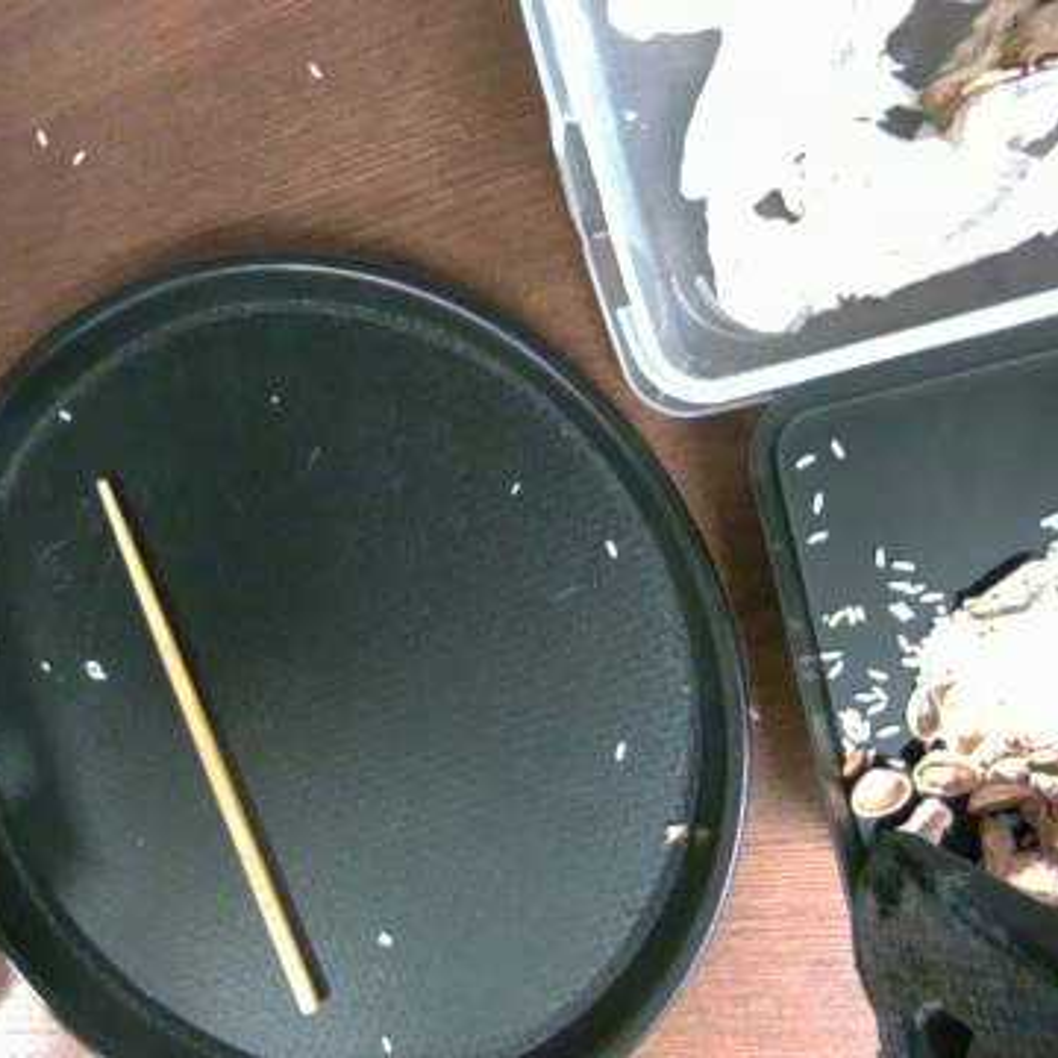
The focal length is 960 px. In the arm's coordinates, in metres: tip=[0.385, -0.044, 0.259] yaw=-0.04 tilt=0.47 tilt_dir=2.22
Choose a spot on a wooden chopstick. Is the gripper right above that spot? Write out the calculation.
Wooden chopstick: at (218, 777)
Spot straight below the gripper: (626, 577)
Offset right in the picture ≈ -0.166 m
Offset up in the picture ≈ -0.094 m
Picture right, in the arm's axes = (cos(yaw), sin(yaw)) = (cos(-0.04), sin(-0.04)) = (0.999, -0.040)
Picture up, in the arm's axes = (-sin(yaw), cos(yaw)) = (0.040, 0.999)
Move = offset right × picture right + offset up × picture up = -0.166 × (0.999, -0.040) + (-0.094) × (0.040, 0.999) = (-0.170, -0.087) m
New position = tip + move = (0.385, -0.044) + (-0.170, -0.087) = (0.215, -0.131) m
Distance to move = √((-0.170)² + (-0.087)²) = 0.191 m
Lined up (within 0.02 m)? 0.191 ≥ 0.02, so no
